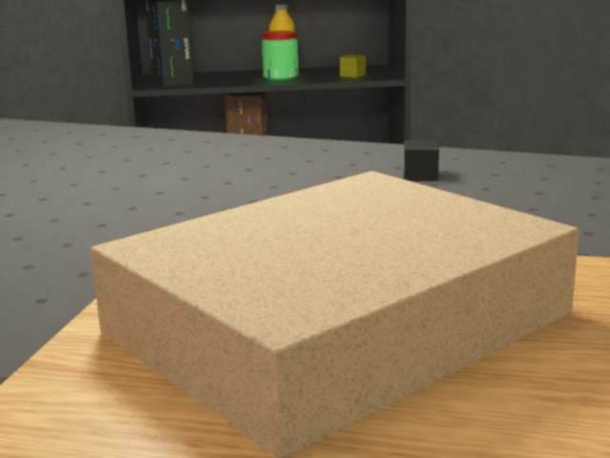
Of the block at pixel [421, 160] and the box at pixel [331, 300], the lower depth value goes to the box.
Of pixel [149, 223] and pixel [592, 387], the lower depth value goes to pixel [592, 387].
Of pixel [402, 61] and pixel [174, 343], the lower depth value goes to pixel [174, 343].
Of pixel [525, 314] and pixel [343, 119], the lower depth value goes to pixel [525, 314].
The estimated distance from pixel [149, 223] to the box at pixel [331, 300] is 31.7 cm.
Pixel [147, 268] is at a depth of 45.1 cm.
